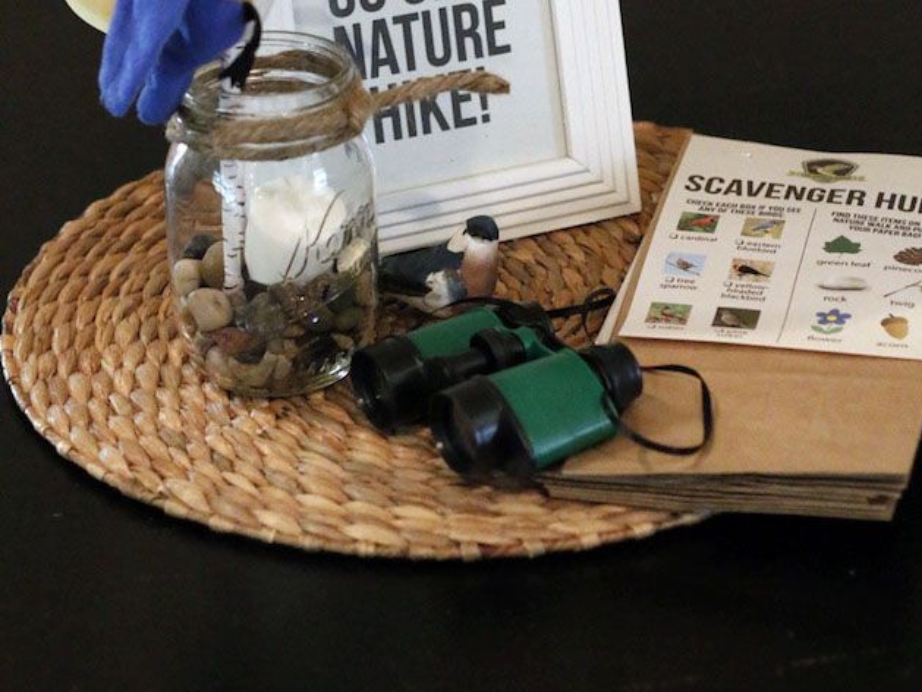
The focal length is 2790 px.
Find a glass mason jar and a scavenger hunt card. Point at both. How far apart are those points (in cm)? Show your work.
Glass mason jar: at (273, 220), depth ≈ 102.4 cm
Scavenger hunt card: at (805, 249), depth ≈ 110.2 cm
Difference in the image plane ≈ 20.4 cm
Depth difference = 110.2 - 102.4 = 7.8 cm
Total distance = √(difference in the image plane² + depth difference²) = √(20.4² + 7.8²) = 21.8 cm
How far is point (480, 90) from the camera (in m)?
1.160
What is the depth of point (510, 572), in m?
0.942
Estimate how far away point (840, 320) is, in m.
1.050
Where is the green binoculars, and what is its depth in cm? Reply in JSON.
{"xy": [497, 387], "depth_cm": 97.9}
